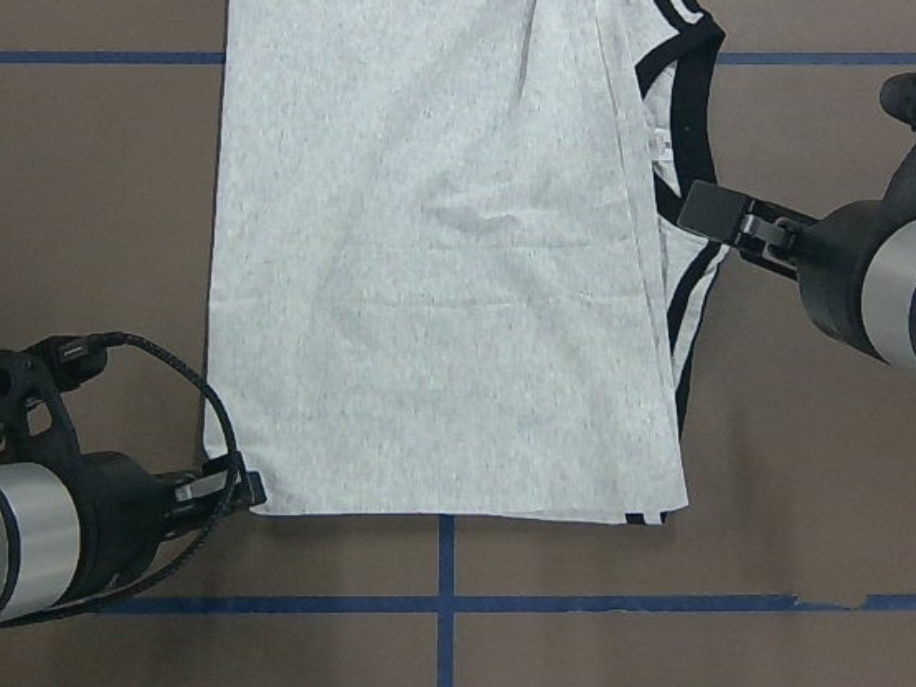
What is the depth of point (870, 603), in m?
0.760
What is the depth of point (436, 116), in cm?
87.4
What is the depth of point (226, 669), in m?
0.740
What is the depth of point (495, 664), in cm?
74.4
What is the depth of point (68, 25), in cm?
90.3
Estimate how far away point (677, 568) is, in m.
0.766
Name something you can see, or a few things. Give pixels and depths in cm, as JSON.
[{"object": "grey cartoon print t-shirt", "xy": [456, 281], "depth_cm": 82.7}]
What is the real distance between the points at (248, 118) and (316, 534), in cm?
30.6
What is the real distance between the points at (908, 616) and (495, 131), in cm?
43.7
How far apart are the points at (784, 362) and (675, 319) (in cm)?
8.3
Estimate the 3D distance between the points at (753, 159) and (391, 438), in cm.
34.0
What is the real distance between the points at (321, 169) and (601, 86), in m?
0.219
